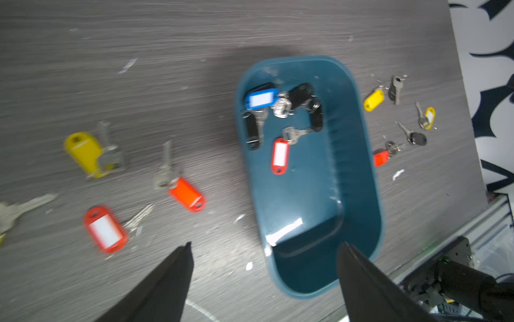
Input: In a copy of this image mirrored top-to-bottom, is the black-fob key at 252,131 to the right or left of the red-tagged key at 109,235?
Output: right
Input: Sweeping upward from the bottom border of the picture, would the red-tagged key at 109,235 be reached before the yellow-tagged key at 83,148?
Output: yes
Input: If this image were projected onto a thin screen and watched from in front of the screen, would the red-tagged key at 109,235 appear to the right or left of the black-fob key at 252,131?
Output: left
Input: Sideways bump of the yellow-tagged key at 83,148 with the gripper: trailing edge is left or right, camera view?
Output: right
